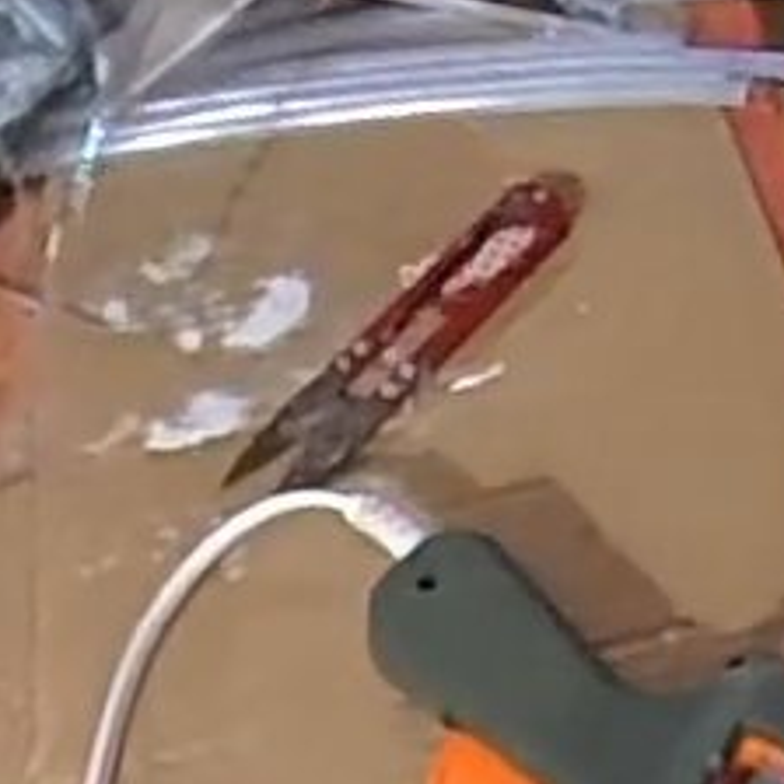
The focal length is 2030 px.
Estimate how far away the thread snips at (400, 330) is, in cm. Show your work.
Opposite edges: (275, 484), (579, 180)
True size ≈ 11.3 cm
Size in pixels = sqrt((579 - 275)^2 + (484 - 180)^2) = 430 px
Distance from the camera = focal length * true size / size in pixels = 2030 * 11.3 / 430 = 53.3 cm
